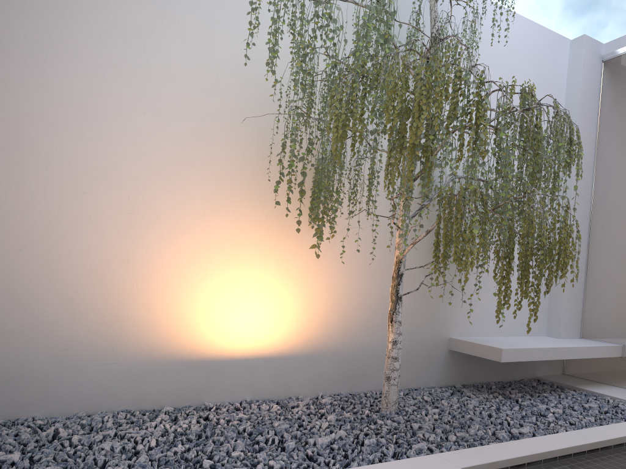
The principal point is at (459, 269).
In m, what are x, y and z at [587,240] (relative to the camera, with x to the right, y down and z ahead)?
(1.28, -0.28, 5.09)

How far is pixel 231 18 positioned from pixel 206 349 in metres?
2.13

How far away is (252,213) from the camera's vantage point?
3407 mm

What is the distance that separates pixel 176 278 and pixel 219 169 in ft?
2.39

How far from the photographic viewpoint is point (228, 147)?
3.31m

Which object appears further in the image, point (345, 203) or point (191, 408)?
point (345, 203)

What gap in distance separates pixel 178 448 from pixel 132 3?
2531mm

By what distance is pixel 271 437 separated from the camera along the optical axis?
105 inches

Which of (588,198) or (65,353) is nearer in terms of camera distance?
(65,353)

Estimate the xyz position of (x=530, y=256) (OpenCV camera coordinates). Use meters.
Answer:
(0.39, -0.07, 2.76)

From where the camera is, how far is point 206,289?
326 centimetres

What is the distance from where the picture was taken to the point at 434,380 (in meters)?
4.30

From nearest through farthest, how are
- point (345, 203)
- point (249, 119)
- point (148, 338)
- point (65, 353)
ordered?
point (65, 353), point (148, 338), point (249, 119), point (345, 203)

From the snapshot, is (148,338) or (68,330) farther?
(148,338)

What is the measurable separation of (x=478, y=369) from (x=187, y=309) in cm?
241

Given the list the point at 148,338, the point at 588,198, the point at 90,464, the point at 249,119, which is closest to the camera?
the point at 90,464

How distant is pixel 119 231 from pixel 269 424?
4.70 ft

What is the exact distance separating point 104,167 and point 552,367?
13.2 feet

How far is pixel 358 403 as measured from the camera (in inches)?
142

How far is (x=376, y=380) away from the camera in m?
3.98

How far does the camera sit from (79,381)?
289cm

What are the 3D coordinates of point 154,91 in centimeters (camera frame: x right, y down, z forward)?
(-183, -106, 306)

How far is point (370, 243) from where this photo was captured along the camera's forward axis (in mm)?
3915
